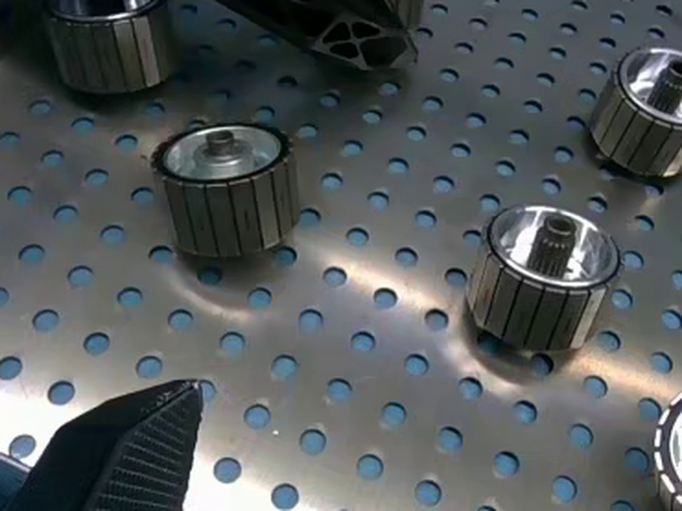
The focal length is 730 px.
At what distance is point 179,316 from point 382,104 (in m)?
0.107

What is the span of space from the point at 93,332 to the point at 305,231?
67 mm

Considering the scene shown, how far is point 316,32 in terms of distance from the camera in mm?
242

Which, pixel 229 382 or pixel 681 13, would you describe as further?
pixel 681 13

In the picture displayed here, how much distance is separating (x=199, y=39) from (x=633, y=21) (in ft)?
0.572

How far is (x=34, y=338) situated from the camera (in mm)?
193

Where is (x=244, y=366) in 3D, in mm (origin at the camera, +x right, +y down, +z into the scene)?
(-26, 30, 194)

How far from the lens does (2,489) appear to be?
16.3cm

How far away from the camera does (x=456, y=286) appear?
0.710 ft

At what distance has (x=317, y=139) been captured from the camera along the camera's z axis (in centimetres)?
24.5

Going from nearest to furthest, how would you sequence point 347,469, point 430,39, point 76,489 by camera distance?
point 76,489 < point 347,469 < point 430,39

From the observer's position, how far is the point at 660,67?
24.6cm

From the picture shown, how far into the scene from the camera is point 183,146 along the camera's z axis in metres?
0.206

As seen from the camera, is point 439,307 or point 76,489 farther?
point 439,307

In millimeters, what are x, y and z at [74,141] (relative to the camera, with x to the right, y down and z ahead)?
(-83, -35, 234)

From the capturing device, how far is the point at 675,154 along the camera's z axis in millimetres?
238

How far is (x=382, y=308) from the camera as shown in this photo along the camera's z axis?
0.685ft

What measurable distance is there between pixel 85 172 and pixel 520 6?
183 millimetres

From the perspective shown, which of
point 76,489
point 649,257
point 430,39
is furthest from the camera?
point 430,39

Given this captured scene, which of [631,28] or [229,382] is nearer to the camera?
[229,382]

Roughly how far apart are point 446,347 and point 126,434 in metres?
0.135

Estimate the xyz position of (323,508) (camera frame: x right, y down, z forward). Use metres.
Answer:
(-0.004, 0.061, 0.172)

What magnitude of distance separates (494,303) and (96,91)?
14.0cm
